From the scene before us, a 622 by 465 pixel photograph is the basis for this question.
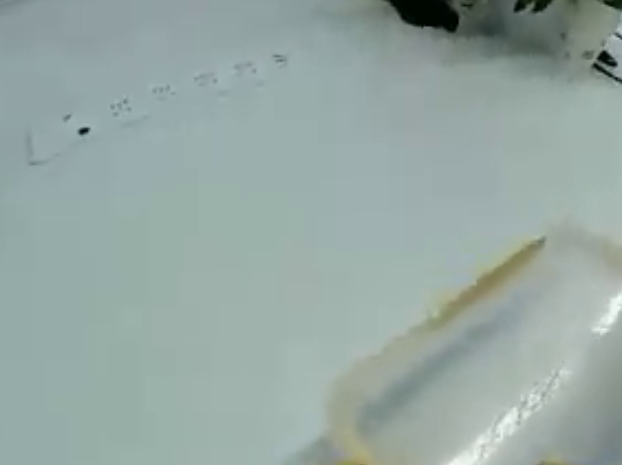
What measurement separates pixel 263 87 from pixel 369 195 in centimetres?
16.6

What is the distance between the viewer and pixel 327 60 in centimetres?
46.3

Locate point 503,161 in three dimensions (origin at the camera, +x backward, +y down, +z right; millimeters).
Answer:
(-366, -61, 160)

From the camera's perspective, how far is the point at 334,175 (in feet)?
1.103

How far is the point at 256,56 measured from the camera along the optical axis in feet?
1.504

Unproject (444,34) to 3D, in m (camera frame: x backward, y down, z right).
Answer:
(-0.554, -0.262, 0.160)

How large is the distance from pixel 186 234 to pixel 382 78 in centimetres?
26.2

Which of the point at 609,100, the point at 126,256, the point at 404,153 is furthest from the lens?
the point at 609,100

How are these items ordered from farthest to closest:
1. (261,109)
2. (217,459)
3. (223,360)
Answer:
(261,109), (223,360), (217,459)

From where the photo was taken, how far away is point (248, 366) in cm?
23.1

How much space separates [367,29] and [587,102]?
0.285m

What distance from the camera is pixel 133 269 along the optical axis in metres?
0.269

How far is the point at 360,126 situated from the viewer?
0.381 m

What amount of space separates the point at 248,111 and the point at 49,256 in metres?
0.200

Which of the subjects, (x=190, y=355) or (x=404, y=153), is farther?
(x=404, y=153)

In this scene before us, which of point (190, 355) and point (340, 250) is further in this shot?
point (340, 250)

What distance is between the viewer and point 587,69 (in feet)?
1.763

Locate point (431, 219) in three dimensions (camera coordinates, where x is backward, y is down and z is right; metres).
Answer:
(-0.310, -0.009, 0.081)

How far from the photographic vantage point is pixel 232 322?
0.249m

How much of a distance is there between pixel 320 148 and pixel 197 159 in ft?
0.311

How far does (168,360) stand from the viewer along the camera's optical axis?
0.231 meters

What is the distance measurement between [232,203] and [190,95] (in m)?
0.148

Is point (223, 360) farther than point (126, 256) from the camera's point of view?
No
